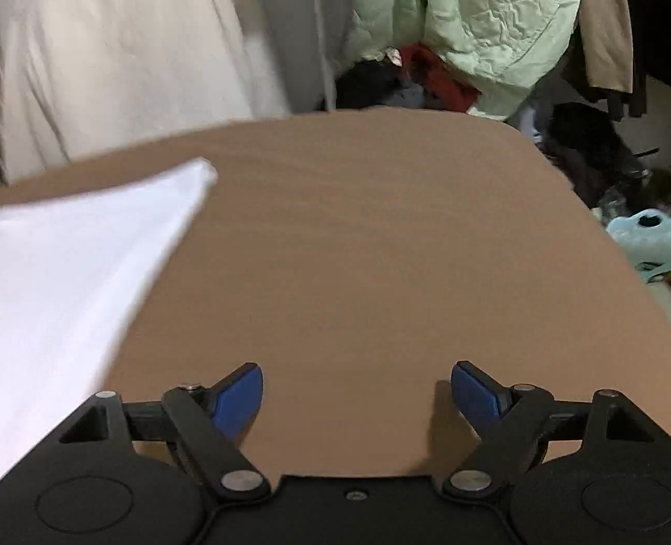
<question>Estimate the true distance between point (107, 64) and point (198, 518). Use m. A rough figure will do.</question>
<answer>0.95 m.</answer>
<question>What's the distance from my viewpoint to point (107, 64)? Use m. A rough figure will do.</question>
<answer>0.68 m.</answer>
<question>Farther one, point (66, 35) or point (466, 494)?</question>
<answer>Point (66, 35).</answer>
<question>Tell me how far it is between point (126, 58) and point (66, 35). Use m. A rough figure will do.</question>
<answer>0.19 m.</answer>
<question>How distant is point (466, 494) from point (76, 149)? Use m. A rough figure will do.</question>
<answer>0.98 m.</answer>
